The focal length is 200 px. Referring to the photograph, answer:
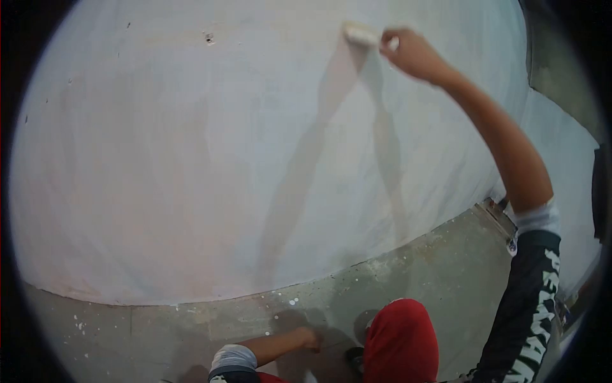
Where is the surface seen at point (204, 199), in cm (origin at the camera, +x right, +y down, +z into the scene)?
(-23.1, 1.3, 39.1)

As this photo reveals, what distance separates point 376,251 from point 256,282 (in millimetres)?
613

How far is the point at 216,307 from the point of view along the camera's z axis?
0.65 metres

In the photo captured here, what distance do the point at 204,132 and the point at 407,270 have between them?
3.623 ft

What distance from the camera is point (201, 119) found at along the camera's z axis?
11.37 inches

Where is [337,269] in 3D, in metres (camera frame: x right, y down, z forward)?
(0.138, 0.366, 0.887)

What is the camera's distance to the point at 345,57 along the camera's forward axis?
1.037 ft

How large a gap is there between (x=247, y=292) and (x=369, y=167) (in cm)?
66.5

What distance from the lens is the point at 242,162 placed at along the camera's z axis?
37.2cm

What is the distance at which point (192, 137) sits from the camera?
29.8 cm

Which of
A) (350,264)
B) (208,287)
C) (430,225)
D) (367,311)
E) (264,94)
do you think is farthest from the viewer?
(430,225)

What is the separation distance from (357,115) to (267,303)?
0.75m

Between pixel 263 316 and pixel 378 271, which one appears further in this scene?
pixel 378 271

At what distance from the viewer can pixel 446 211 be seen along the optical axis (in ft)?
3.86

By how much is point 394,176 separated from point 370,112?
0.27 m

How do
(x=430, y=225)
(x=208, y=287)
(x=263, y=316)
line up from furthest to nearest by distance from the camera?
(x=430, y=225), (x=263, y=316), (x=208, y=287)

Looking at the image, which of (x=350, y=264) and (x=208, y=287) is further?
(x=350, y=264)

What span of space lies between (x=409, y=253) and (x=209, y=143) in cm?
116.3

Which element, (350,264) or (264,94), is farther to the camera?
(350,264)

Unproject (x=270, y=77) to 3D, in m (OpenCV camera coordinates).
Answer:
(-0.066, -0.198, 0.290)

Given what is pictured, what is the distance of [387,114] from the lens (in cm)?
44.4

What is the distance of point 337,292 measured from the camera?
0.81 meters

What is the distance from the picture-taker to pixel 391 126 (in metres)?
0.48
